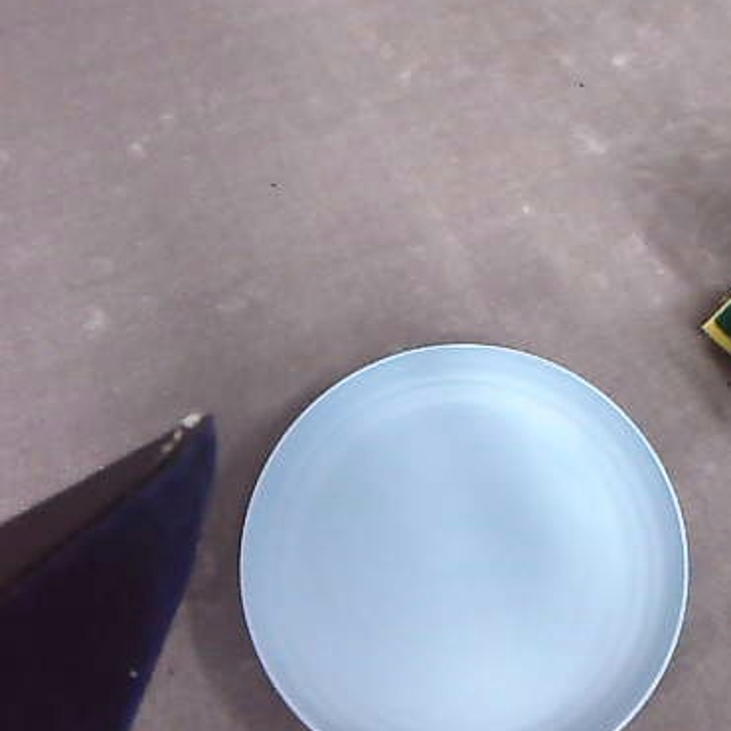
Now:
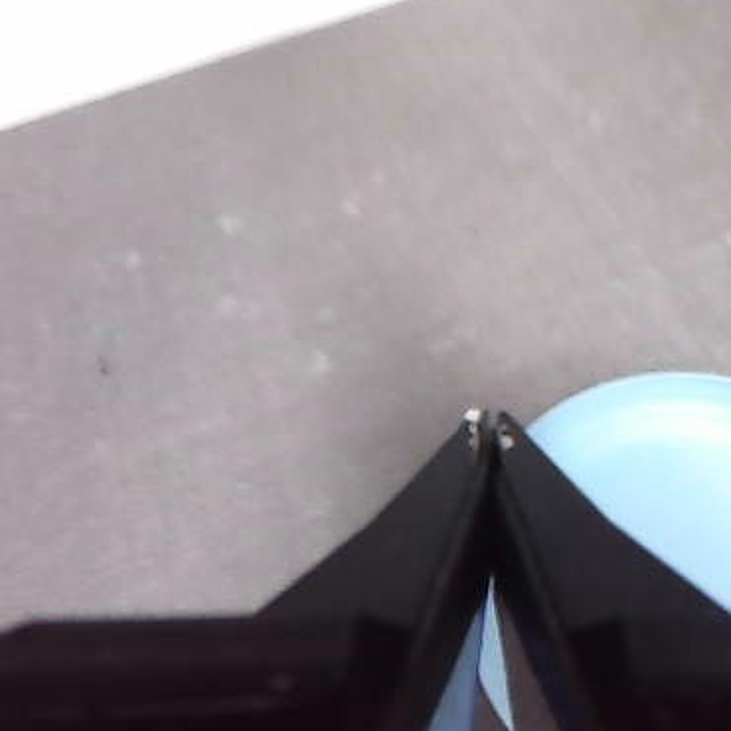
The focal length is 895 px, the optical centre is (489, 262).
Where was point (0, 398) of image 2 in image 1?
out of view
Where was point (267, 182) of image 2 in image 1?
[41, 112]
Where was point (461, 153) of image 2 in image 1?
[262, 97]
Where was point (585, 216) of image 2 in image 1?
[388, 176]
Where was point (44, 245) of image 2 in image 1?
out of view
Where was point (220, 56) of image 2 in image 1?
out of view
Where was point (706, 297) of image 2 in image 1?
[499, 266]
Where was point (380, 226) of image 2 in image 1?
[170, 171]
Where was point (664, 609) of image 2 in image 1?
on the gripper
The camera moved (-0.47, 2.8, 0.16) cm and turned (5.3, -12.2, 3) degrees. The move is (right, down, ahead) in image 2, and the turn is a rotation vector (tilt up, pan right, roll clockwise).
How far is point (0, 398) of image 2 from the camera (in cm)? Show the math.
Match in image 1: out of view, so can't triangulate
Depth ≈ 52.5 cm
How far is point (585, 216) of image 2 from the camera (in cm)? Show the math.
Match in image 1: (388, 176)
Lens distortion: small
Corrected for the turn = (388, 176) rotated by (-5.3, 12.2, -3) degrees = (577, 260)
Shift in y = 260 − 216 = 44 px
Pixels from centre = 260 − 262 = -2 px
Depth = (focal length × move down − pixels from centre × move ahead) ÷ shift = (895 × 2.8 − (-2) × 0.16) ÷ 44 = (2506 − (-0.32)) ÷ 44 = 2506.32 ÷ 44 = 57.0 cm
